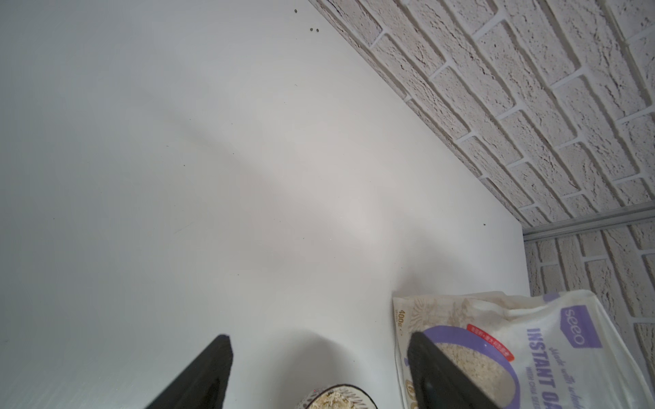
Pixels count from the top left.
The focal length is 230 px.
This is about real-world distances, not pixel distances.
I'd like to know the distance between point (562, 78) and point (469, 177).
about 24.0 cm
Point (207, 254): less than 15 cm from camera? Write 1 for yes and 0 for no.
0
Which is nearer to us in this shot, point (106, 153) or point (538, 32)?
point (106, 153)
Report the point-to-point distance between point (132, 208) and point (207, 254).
about 7.6 cm
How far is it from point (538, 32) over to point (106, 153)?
about 63.6 cm
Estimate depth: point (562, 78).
about 42.4 cm
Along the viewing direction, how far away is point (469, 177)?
about 60.5 cm
